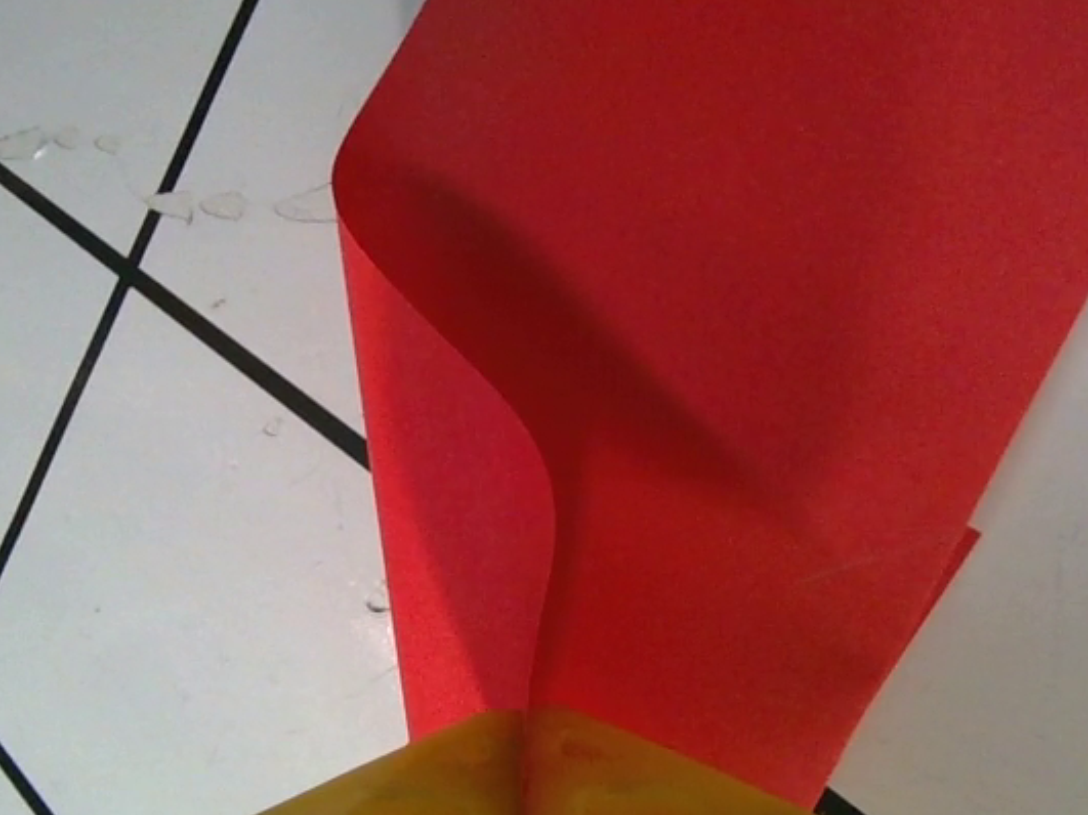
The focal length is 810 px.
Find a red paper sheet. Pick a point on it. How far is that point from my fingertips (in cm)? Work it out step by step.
Where the fingertips would meet: pixel (521, 753), depth ≈ 9.3 cm
Red paper sheet: pixel (730, 246), depth ≈ 9.8 cm
Forward = object depth - fingertip depth = 9.8 - 9.3 = 0.5 cm
Right of the fingertips ≈ 2.6 cm
Down from the fingertips ≈ -6.0 cm
Straight-line distance = sqrt(forward^2 + right^2 + down^2) = sqrt(0.5^2 + 2.6^2 + (-6.0)^2) = 6.6 cm
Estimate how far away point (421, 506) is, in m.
0.117
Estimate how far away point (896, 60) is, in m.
0.090
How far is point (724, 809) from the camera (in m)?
0.067
